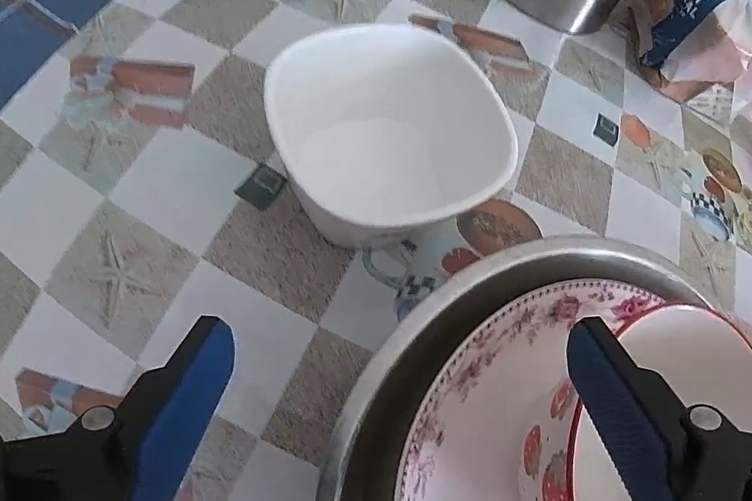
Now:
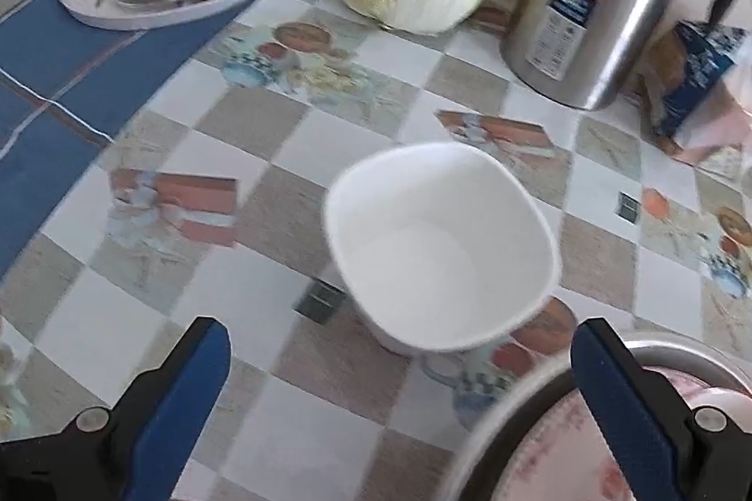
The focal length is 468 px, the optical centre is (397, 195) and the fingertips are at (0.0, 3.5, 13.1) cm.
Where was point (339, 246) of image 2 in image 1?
[277, 118]
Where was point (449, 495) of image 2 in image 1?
[364, 400]
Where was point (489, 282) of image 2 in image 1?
[440, 168]
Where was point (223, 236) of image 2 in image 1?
[173, 119]
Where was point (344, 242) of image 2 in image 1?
[284, 116]
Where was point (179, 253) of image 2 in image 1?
[127, 134]
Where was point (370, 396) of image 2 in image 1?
[304, 288]
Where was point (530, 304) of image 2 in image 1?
[484, 191]
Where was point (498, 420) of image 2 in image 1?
[431, 316]
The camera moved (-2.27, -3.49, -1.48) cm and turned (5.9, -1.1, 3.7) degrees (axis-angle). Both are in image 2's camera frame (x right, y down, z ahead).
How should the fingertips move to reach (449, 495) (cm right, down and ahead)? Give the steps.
Same point in image 1: (364, 400)
Lens distortion: too large to triangulate
Depth by eye: about 15.3 cm
Right of the camera: about 2.0 cm
Down from the camera: about 11.6 cm
From the fingertips = (right, down, depth) - fingertips = (2.0, 11.6, 15.3) - (0.0, 3.5, 13.1) = (2.0, 8.1, 2.2) cm
Is that point where the fingertips would close? no
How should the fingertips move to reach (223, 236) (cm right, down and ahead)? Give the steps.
Same point in image 1: (173, 119)
Lens distortion: too large to triangulate
Depth by eye: about 26.8 cm
Right of the camera: about -10.5 cm
Down from the camera: about 2.5 cm
From the fingertips = (right, down, depth) - fingertips = (-10.5, 2.5, 26.8) - (0.0, 3.5, 13.1) = (-10.5, -1.0, 13.7) cm
Is that point where the fingertips would close? no
